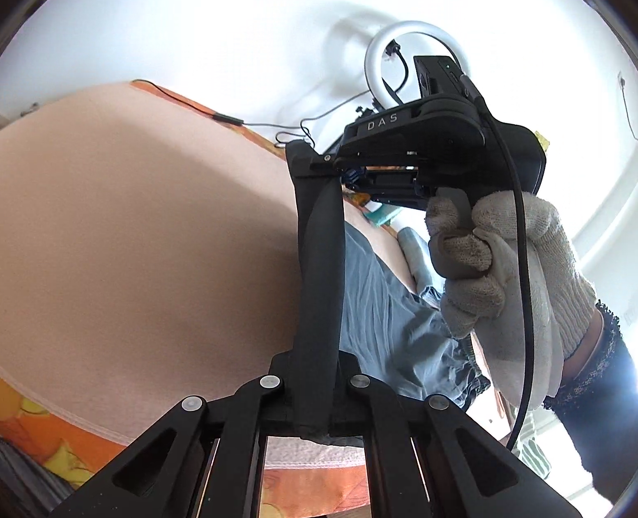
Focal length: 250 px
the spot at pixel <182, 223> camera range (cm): 21.0
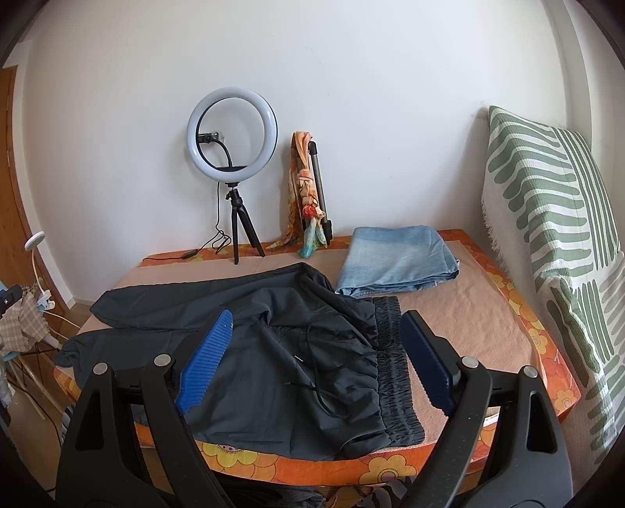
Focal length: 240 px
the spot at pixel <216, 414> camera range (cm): 27.5
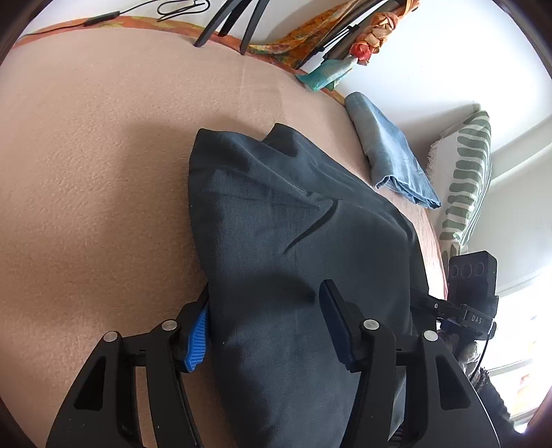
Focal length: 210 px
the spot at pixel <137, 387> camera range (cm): 7.4
